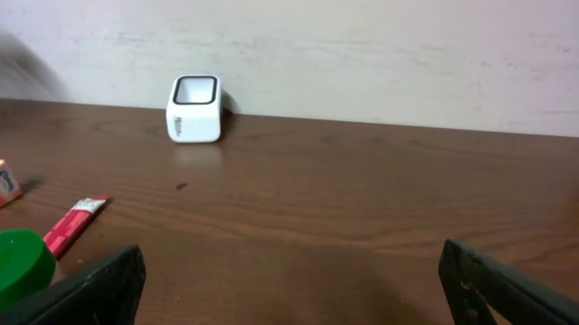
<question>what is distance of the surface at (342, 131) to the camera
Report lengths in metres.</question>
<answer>0.561 m</answer>
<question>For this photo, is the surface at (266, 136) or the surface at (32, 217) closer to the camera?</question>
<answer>The surface at (32, 217)</answer>
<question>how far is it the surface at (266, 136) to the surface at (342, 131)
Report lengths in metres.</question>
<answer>0.146 m</answer>
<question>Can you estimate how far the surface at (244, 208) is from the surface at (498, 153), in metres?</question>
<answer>0.443 m</answer>
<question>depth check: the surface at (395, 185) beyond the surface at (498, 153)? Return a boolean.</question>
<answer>False</answer>
